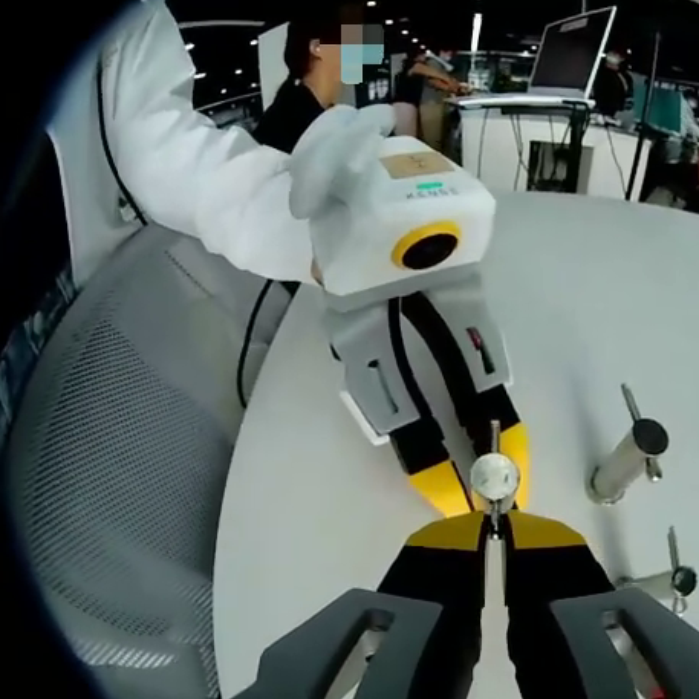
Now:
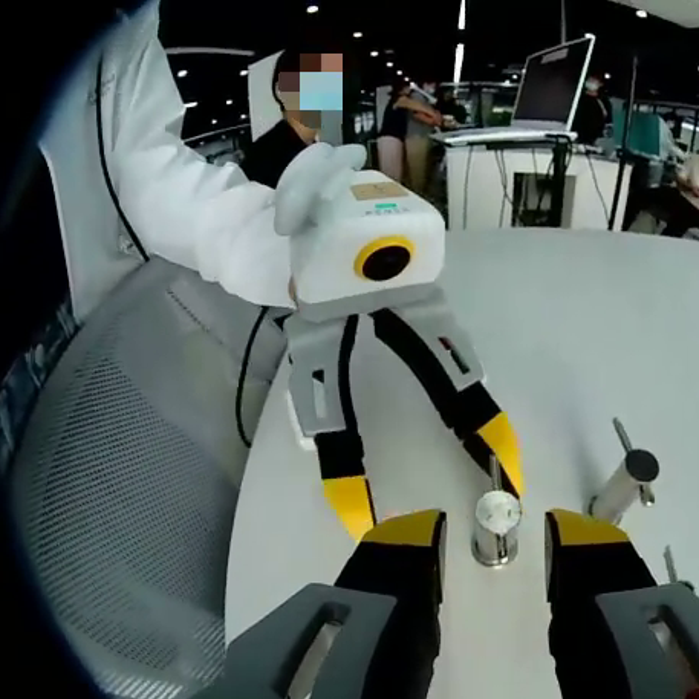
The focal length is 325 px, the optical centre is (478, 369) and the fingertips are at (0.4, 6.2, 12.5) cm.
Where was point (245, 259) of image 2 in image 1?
[257, 236]
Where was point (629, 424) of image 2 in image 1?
[637, 392]
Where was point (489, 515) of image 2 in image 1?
[484, 480]
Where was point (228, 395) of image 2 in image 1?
[231, 358]
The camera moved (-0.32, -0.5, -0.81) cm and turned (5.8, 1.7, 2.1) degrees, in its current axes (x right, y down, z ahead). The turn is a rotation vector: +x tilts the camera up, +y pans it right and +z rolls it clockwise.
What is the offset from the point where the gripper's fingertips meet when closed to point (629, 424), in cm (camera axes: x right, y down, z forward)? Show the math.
Same point in image 1: (637, 392)
Lens distortion: too large to triangulate
Depth ≈ 22.9 cm
Right of the camera ≈ 11.6 cm
Down from the camera ≈ 4.2 cm
From the fingertips = (right, down, depth) − fingertips = (11.6, 4.2, 22.9) − (0.4, 6.2, 12.5) = (11.2, -2.0, 10.4) cm
Between the fingers? no
